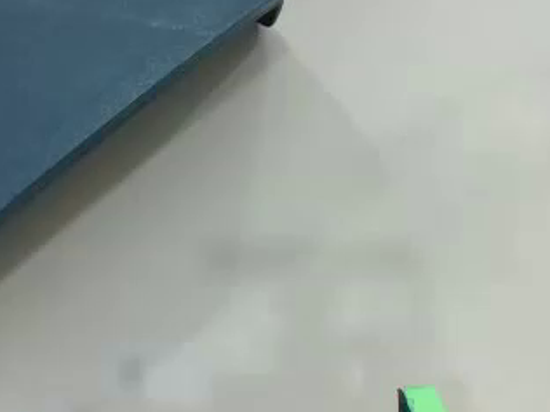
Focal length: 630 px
**Question:** depth of the spot at pixel (207, 209)
**Answer:** 9.9 inches

**Question:** What's the straight distance from the spot at pixel (223, 235) over to the spot at pixel (441, 19)?
**Answer:** 5.1 inches

**Question:** Does the spot at pixel (164, 193) sit beyond the 6 inches mark from the camera? Yes or no?
**Answer:** Yes

**Question:** Could you work out the distance between the spot at pixel (112, 371) and the spot at pixel (49, 259)?
**Answer:** 2.1 inches

